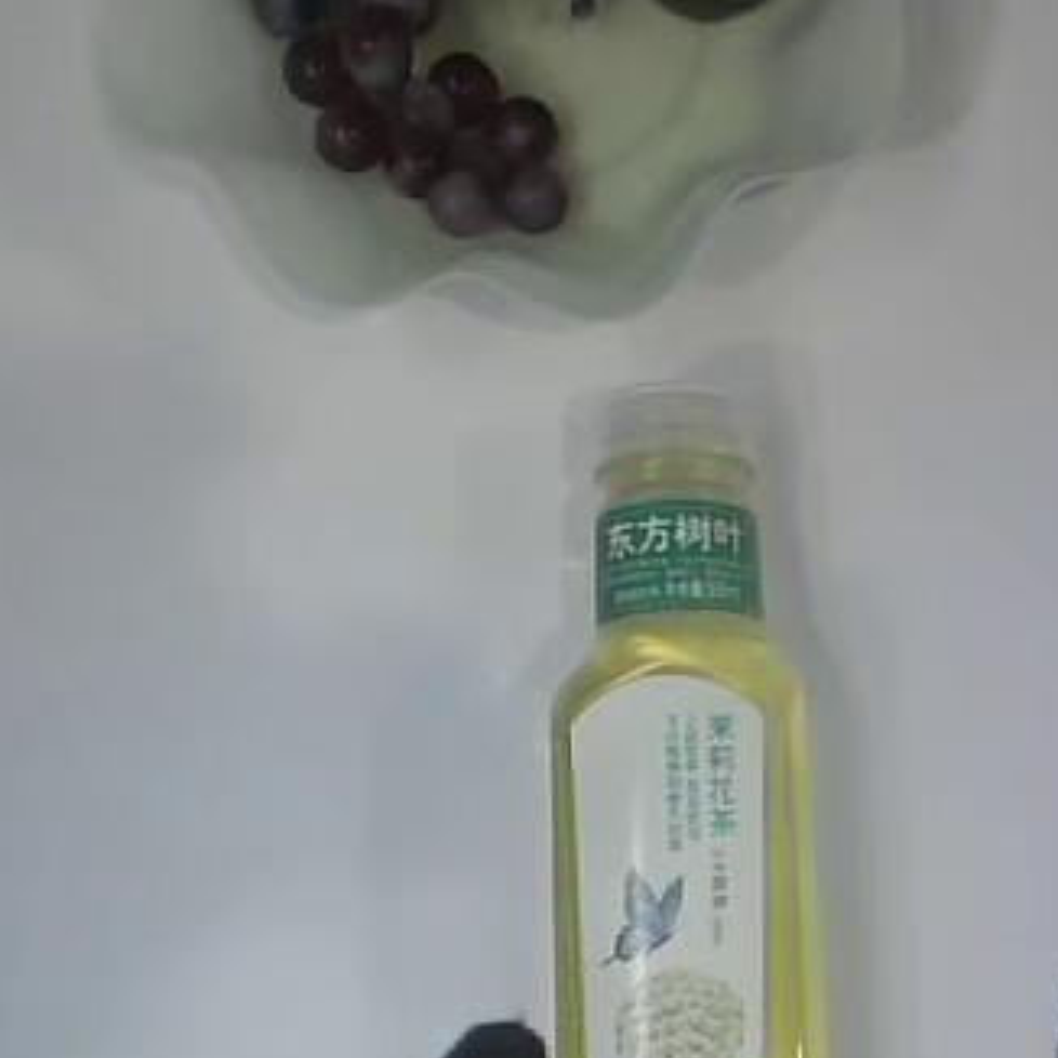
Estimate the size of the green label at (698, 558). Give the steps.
Physical size ~ 3.9 cm
Edges: (599, 562), (758, 556)
Size in pixels = sqrt((758 - 599)**2 + (562 - 556)**2) = 159 px
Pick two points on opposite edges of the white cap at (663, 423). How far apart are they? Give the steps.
Physical size ~ 3.2 cm
Edges: (607, 425), (737, 422)
Size in pixels = sqrt((737 - 607)**2 + (425 - 422)**2) = 130 px
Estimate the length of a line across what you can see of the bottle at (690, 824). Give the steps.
Physical size ~ 5.8 cm
Edges: (556, 826), (809, 824)
Size in pixels = sqrt((809 - 556)**2 + (826 - 824)**2) = 253 px
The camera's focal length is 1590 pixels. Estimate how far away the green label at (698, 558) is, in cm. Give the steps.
Distance from the camera = focal length * physical size / size in pixels = 1590 * 3.9 / 159 = 39.0 cm
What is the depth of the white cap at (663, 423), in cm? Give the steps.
Distance from the camera = focal length * physical size / size in pixels = 1590 * 3.2 / 130 = 39.1 cm
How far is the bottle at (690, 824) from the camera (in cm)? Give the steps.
Distance from the camera = focal length * physical size / size in pixels = 1590 * 5.8 / 253 = 36.5 cm
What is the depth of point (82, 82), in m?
0.468
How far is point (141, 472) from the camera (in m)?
0.447
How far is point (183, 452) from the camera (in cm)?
44.7
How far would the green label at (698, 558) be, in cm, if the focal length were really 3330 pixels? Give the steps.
Distance from the camera = focal length * physical size / size in pixels = 3330 * 3.9 / 159 = 81.7 cm
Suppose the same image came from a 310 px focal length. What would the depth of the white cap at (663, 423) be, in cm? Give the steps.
Distance from the camera = focal length * physical size / size in pixels = 310 * 3.2 / 130 = 7.6 cm
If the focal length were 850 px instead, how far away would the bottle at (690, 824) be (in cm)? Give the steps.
Distance from the camera = focal length * physical size / size in pixels = 850 * 5.8 / 253 = 19.5 cm
